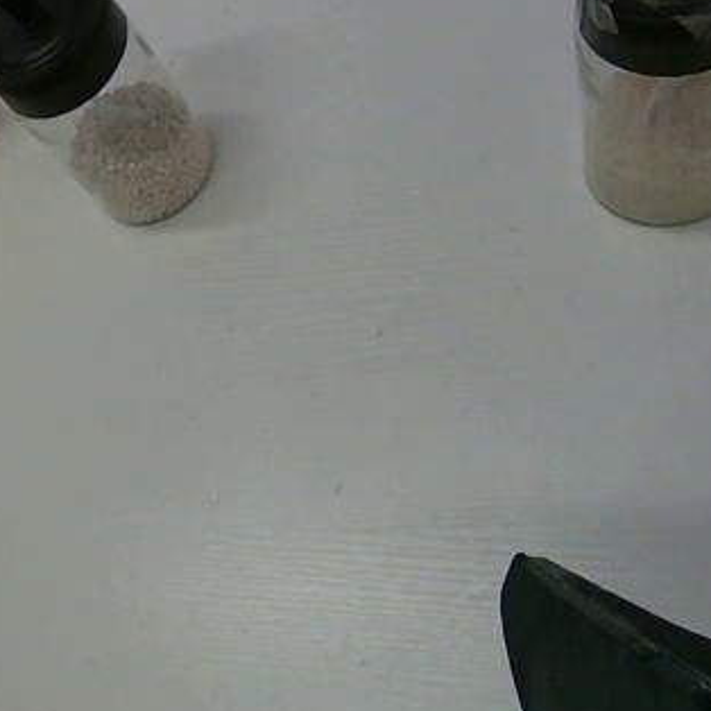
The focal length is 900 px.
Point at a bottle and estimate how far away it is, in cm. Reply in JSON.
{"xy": [60, 50], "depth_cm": 34.0}
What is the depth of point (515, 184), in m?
0.367
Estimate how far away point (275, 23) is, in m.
0.444
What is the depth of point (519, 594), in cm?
14.0
